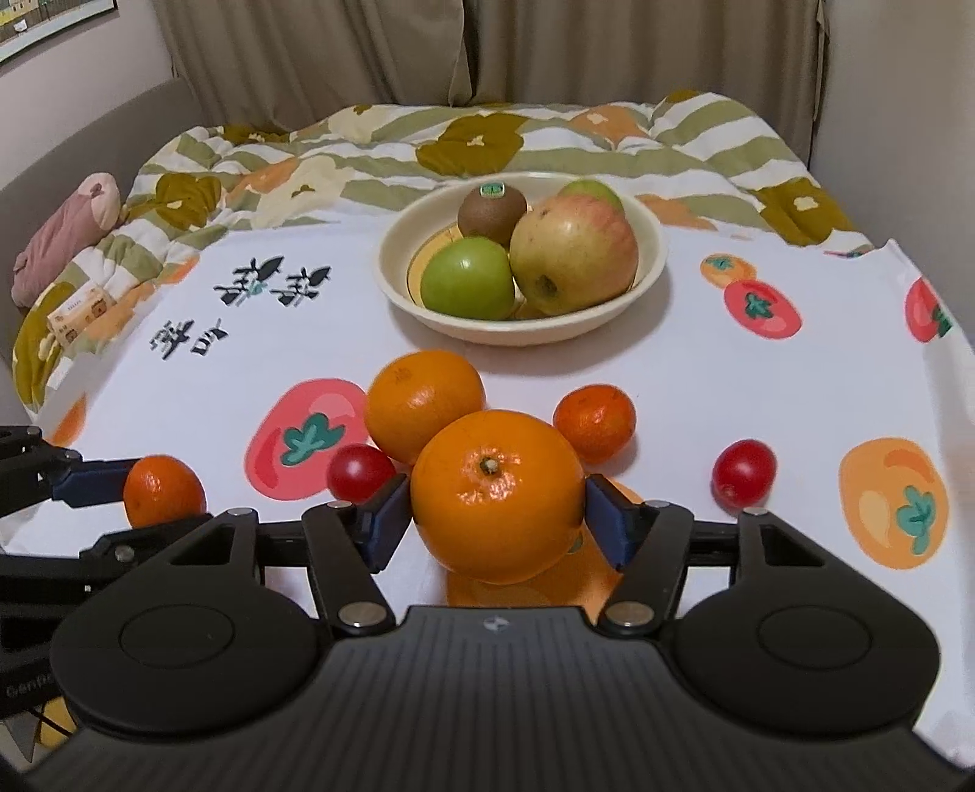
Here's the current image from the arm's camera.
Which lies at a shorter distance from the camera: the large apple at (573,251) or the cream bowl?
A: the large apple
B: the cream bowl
A
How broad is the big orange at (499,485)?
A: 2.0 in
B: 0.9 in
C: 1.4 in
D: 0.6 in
A
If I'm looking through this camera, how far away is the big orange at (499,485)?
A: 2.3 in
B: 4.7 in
B
